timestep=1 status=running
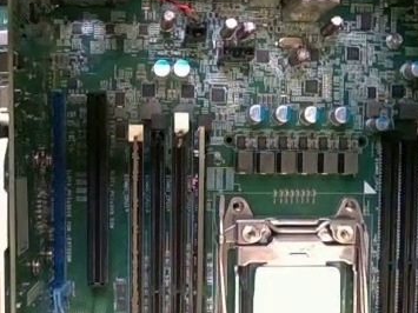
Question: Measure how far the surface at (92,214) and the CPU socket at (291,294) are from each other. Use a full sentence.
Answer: The 3D distance between the surface at (92,214) and the CPU socket at (291,294) comes to 4.0 inches.

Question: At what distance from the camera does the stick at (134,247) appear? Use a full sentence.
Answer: The stick at (134,247) has a depth from the camera of 8.4 inches.

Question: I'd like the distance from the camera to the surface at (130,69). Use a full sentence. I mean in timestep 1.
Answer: The surface at (130,69) sits 8.7 inches from the camera.

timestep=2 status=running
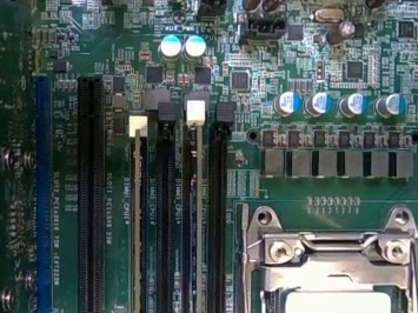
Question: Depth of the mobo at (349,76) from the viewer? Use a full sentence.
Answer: In this image, the depth of the mobo at (349,76) is roughly 7.6 inches.

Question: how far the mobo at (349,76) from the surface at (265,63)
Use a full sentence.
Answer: Between the mobo at (349,76) and the surface at (265,63), the distance is 1.3 inches.

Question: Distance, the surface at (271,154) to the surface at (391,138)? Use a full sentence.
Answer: The direct distance between the surface at (271,154) and the surface at (391,138) works out to 2.0 inches.

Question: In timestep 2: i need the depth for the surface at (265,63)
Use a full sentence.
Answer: The surface at (265,63) sits 7.4 inches from the camera.

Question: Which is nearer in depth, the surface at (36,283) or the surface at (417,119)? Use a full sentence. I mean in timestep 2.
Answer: Of the two, the surface at (36,283) and the surface at (417,119), the one nearest the camera is the surface at (36,283).

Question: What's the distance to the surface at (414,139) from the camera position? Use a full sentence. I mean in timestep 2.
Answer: Measured from the camera, the surface at (414,139) is 7.7 inches away.

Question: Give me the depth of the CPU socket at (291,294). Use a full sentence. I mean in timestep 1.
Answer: Relative to the camera, the CPU socket at (291,294) sits at a depth of 8.8 inches.

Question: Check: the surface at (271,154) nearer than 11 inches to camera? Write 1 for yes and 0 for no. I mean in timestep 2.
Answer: 1

